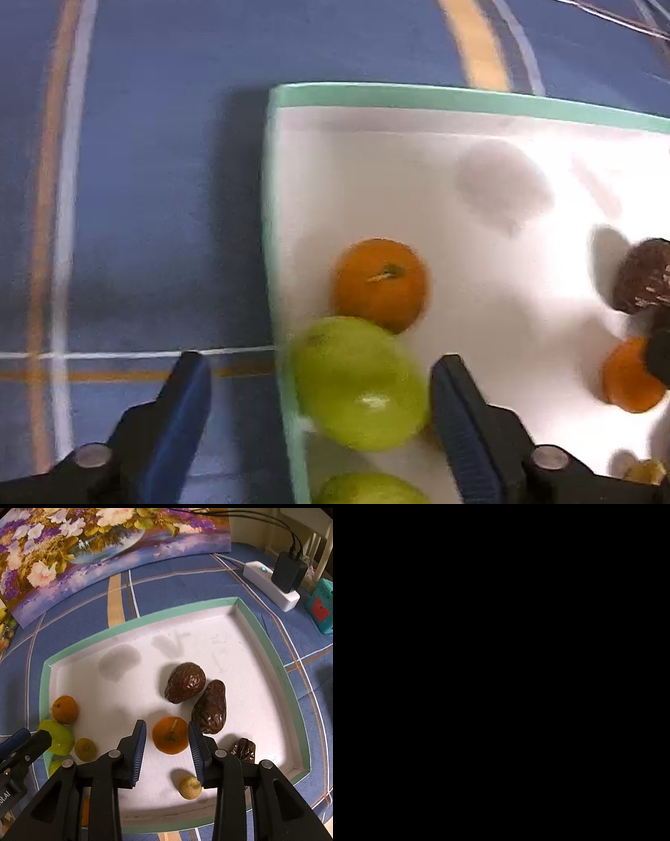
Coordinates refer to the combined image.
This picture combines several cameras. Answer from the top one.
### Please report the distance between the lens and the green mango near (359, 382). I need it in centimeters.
Approximately 13.4 cm.

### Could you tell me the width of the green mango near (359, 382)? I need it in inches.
I'd put it at 1.4 in.

